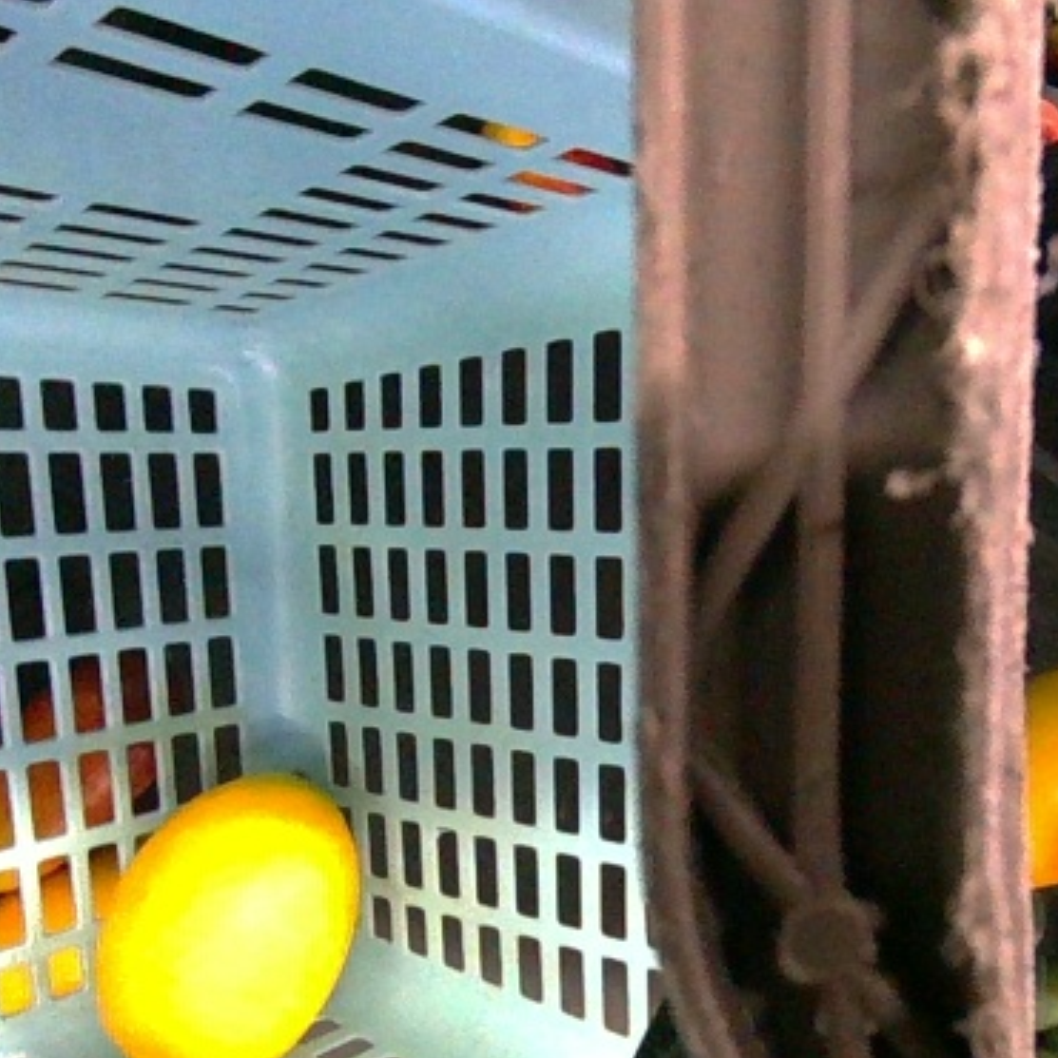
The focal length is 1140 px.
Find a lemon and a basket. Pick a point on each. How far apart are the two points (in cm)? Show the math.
Lemon: at (229, 925), depth ~ 29.5 cm
Basket: at (443, 568), depth ~ 30.1 cm
Gap across the image ~ 10.8 cm
Depth gap = 30.1 - 29.5 = 0.6 cm
Total distance = sqrt(gap across the image**2 + depth gap**2) = sqrt(10.8**2 + 0.6**2) = 10.8 cm
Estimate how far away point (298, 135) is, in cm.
18.3
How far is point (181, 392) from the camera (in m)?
0.32
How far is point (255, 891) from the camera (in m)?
0.30
